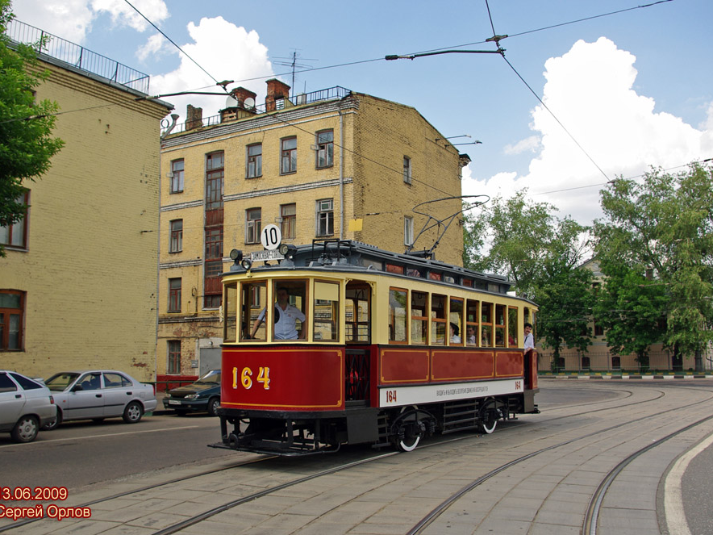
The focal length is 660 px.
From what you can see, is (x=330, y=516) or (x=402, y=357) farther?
(x=402, y=357)

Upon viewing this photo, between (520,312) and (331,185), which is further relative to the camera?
(331,185)

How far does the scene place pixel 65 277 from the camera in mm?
19339

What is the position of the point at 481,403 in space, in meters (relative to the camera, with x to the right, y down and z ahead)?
(2.57, 2.77, 13.52)

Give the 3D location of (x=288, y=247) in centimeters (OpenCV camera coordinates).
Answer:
(-103, -31, 1001)

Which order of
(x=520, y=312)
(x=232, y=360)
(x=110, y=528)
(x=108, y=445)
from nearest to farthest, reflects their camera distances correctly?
(x=110, y=528) < (x=232, y=360) < (x=108, y=445) < (x=520, y=312)

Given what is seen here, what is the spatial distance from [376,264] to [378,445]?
2.84 m

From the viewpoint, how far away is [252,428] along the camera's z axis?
31.5 feet

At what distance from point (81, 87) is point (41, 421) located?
11.4 meters

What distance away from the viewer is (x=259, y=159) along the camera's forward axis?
106ft

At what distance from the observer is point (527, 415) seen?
17.9 meters

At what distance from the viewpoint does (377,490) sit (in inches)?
300

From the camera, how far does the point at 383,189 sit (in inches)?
1224

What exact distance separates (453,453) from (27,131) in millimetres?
9681

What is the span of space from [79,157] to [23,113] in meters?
8.45

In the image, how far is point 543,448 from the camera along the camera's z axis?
11.2 metres

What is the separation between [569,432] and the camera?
1358 cm

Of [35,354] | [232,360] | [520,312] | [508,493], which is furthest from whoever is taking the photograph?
[35,354]

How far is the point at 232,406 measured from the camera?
955cm

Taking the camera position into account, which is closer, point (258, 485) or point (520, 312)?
point (258, 485)

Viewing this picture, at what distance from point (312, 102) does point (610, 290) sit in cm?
3241

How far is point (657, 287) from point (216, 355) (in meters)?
33.7

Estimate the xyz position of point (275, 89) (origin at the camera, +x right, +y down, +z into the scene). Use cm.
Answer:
(-413, -908, 3368)
